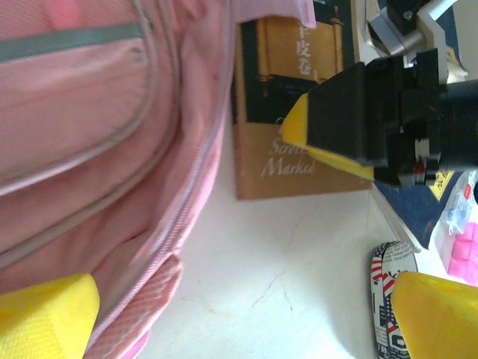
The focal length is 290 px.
Question: If the teal strip were perfectly sharp in this shot, would any blur on the book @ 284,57 come from it being in front of the focus or behind the focus?
A) in front of the focus B) behind the focus
Answer: B

Question: With only the camera's flash as light, would the book receive more flash light than the teal strip?
A) yes B) no
Answer: B

Question: A lid slides in horizontally and hides the book only after hiding the teal strip. From which side of the image does it enter: left or right?
A) left B) right
Answer: A

Question: Which should a helper touch first if told to work through the objects from left to right in this photo, the book or the teal strip?
A) the book B) the teal strip
Answer: B

Question: To shove the bag @ 115,86 toward the middle of the image, which side of it do you press on, right or left?
A) right B) left
Answer: B

